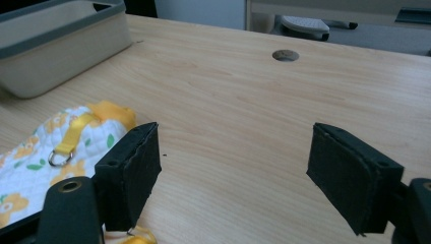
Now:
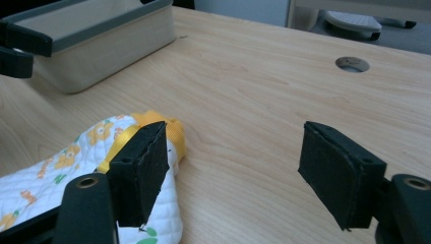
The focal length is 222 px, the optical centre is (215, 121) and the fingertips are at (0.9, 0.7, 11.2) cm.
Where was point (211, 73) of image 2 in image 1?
[165, 71]
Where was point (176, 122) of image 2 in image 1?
[128, 110]
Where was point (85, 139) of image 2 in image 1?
[43, 130]
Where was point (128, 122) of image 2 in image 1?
[82, 110]
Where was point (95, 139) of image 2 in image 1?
[51, 128]
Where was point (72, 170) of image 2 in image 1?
[31, 156]
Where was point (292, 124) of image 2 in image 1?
[232, 106]
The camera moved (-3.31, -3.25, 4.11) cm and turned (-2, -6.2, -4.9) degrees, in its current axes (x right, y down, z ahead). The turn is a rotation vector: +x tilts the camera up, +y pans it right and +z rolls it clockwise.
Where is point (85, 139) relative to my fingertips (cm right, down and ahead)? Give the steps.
Same point in image 1: (43, 130)
Lens distortion: small
Corrected for the turn = (43, 130) rotated by (2, 6.2, 4.9) degrees = (79, 109)
Disparity in y = 109 - 139 = -30 px
Pixels from centre = 109 - 121 = -12 px
Depth = (focal length · move down - pixels from centre · move ahead) / disparity = (222 · (-3.25) - (-12) · 4.11) / (-30) = (-721.5 - (-49.32)) / (-30) = -672.18 / (-30) = 22.4 cm
Right of the camera = (x - centre x) · depth / focal length = (85 - 215) · 22.4 / 222 = -13.1 cm
Down from the camera = (y - centre y) · depth / focal length = (139 - 121) · 22.4 / 222 = 1.8 cm
From the fingertips = (right, down, depth) - fingertips = (-13.1, 1.8, 22.4) - (0.9, 0.7, 11.2) = (-14.0, 1.1, 11.2) cm
If I closed now, would that point be between the fingertips? no
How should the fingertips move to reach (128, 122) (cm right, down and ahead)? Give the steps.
Same point in image 1: (82, 110)
Lens distortion: small
Corrected for the turn = (82, 110) rotated by (2, 6.2, 4.9) degrees = (114, 93)
Disparity in y = 93 - 122 = -29 px
Pixels from centre = 93 - 121 = -28 px
Depth = (focal length · move down - pixels from centre · move ahead) / disparity = (222 · (-3.25) - (-28) · 4.11) / (-29) = (-721.5 - (-115.08)) / (-29) = -606.42 / (-29) = 20.9 cm
Right of the camera = (x - centre x) · depth / focal length = (128 - 215) · 20.9 / 222 = -8.2 cm
Down from the camera = (y - centre y) · depth / focal length = (122 - 121) · 20.9 / 222 = 0.1 cm
From the fingertips = (right, down, depth) - fingertips = (-8.2, 0.1, 20.9) - (0.9, 0.7, 11.2) = (-9.1, -0.6, 9.7) cm
If I closed now, would that point be between the fingertips? no
